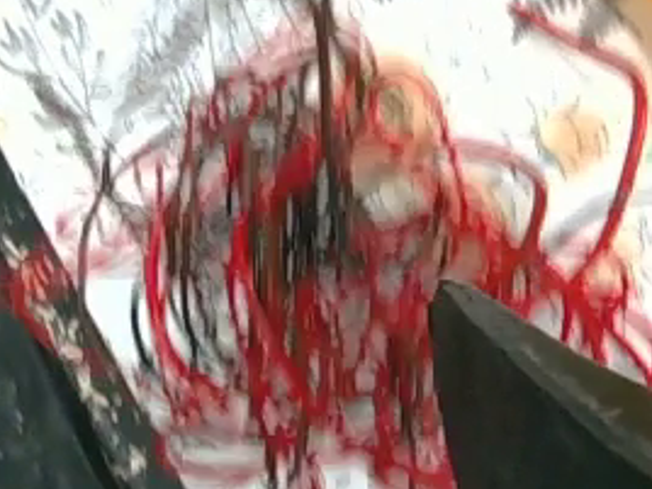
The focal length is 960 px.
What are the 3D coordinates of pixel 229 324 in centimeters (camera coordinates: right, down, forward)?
(-3.0, 2.5, 29.8)

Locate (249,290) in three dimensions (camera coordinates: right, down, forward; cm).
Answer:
(-2.4, 1.4, 29.8)

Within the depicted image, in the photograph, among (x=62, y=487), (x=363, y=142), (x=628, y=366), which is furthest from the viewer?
(x=62, y=487)

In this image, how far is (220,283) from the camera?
301mm

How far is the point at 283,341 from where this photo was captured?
0.29m

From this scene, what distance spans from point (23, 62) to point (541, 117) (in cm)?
17.9

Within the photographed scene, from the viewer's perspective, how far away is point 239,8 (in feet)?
1.02

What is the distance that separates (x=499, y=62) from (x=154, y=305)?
0.13 meters

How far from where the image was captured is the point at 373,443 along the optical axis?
0.28 metres

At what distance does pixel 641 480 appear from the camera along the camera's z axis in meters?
0.08

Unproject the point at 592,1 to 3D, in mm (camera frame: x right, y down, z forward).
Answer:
(76, -70, 280)

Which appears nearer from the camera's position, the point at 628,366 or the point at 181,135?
the point at 628,366

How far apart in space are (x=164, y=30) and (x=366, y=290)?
0.11 meters

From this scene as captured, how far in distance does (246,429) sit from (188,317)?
1.54 inches

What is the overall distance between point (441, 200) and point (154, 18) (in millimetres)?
116

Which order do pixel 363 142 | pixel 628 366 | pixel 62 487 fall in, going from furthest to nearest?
pixel 62 487 > pixel 363 142 > pixel 628 366

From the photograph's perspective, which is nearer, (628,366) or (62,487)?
(628,366)

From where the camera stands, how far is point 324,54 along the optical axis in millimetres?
300

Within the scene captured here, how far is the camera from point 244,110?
305 millimetres

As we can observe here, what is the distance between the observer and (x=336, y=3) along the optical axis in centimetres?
30.1

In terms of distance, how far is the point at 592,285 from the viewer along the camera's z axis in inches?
10.72

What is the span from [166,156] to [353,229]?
68 millimetres

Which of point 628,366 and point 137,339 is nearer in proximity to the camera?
point 628,366
